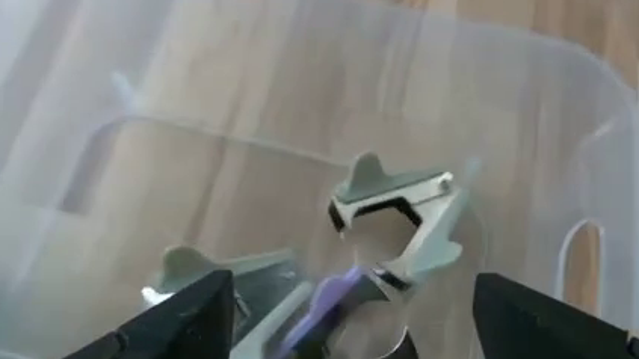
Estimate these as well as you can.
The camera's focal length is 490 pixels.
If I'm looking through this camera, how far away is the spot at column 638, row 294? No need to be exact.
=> That's 19 centimeters.
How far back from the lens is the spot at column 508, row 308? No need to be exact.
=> Roughly 9 centimeters from the viewpoint.
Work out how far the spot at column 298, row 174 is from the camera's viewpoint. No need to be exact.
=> Looks like 21 centimeters.
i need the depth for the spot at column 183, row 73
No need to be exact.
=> The spot at column 183, row 73 sits about 23 centimeters away.
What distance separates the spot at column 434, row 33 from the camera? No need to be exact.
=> Looks like 24 centimeters.
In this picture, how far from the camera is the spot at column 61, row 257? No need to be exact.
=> It's about 19 centimeters away.
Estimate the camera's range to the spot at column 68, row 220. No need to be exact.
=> 20 centimeters.
